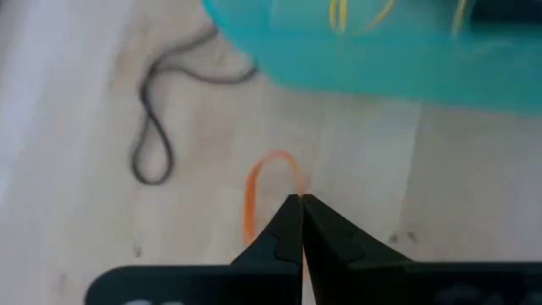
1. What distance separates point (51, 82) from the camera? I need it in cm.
roughly 18.4 cm
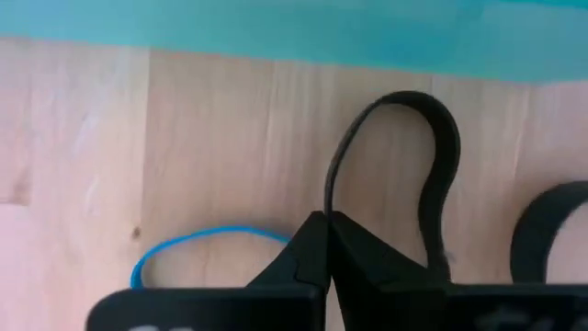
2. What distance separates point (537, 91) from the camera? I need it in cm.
roughly 10.7 cm
